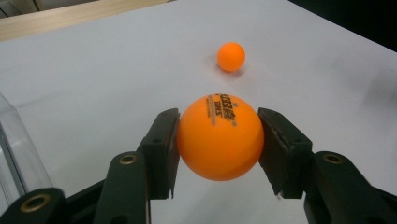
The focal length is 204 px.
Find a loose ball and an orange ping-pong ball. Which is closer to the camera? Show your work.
Loose ball: at (230, 57), depth: about 27.3 cm
Orange ping-pong ball: at (220, 136), depth: about 6.7 cm
Depths: 6.7 < 27.3
Closer to the camera: orange ping-pong ball
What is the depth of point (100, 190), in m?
0.066
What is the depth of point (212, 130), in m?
0.068
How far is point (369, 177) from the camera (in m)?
0.226
